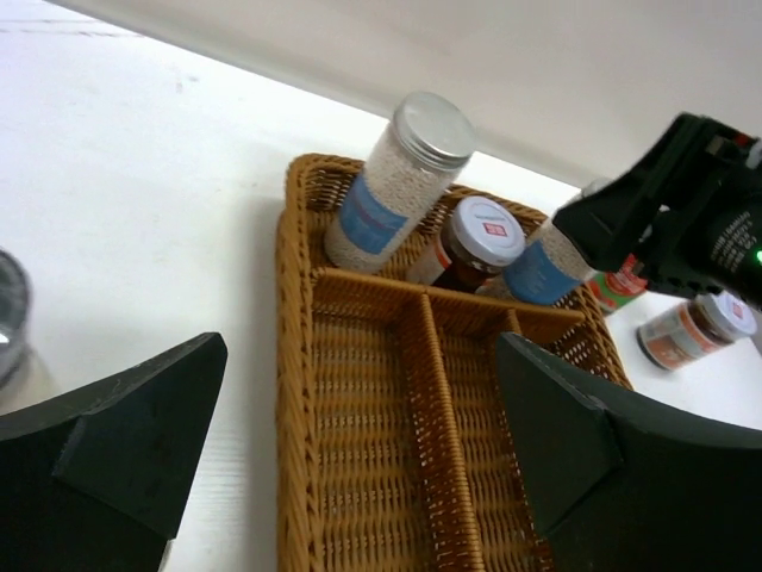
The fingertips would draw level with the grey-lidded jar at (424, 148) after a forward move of 16.9 centimeters.
